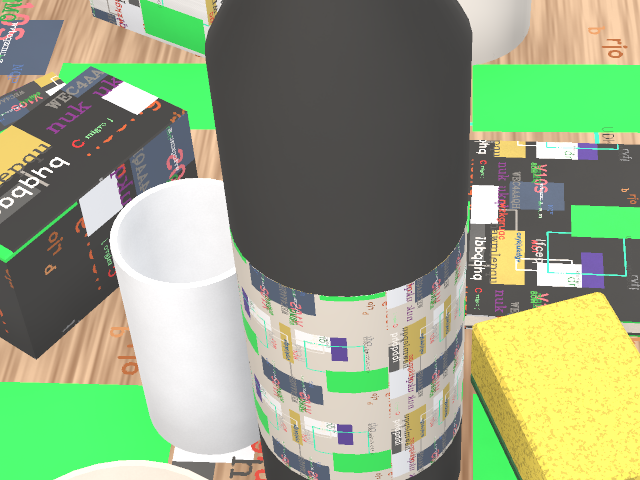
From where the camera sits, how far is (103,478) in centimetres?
58.3

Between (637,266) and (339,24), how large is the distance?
313 mm

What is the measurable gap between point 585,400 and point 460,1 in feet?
0.935

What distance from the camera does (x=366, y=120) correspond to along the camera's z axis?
418 mm

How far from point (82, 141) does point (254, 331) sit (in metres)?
0.196

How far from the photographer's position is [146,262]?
602 mm

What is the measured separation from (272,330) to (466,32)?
13.4 centimetres

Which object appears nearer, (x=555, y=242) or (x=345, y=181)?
(x=345, y=181)

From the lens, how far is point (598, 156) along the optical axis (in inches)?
28.76

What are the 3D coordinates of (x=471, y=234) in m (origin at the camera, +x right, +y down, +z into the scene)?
(0.077, -0.003, 0.694)

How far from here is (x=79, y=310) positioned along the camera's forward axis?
67.7 cm

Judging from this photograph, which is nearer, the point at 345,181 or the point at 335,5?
the point at 335,5

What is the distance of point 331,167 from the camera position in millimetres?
431

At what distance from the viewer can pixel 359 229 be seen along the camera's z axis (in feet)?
1.477

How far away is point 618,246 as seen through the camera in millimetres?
683

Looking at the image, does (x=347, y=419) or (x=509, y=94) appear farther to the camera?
(x=509, y=94)

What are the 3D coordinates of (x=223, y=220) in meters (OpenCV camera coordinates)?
(-0.042, -0.009, 0.598)

